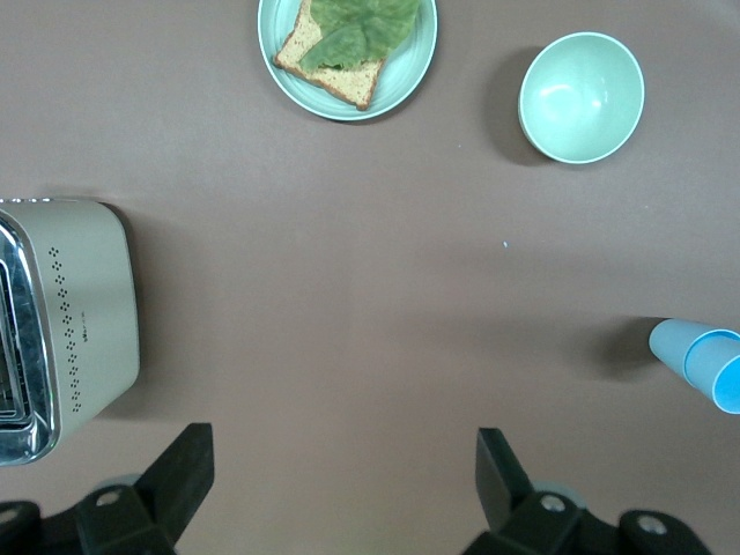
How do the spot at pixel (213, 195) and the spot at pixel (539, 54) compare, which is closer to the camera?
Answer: spot at pixel (539, 54)
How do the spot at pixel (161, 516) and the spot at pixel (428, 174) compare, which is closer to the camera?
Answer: spot at pixel (161, 516)
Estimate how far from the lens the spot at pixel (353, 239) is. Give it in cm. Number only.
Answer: 56.3
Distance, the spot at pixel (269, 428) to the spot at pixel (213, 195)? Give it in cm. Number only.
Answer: 31.8
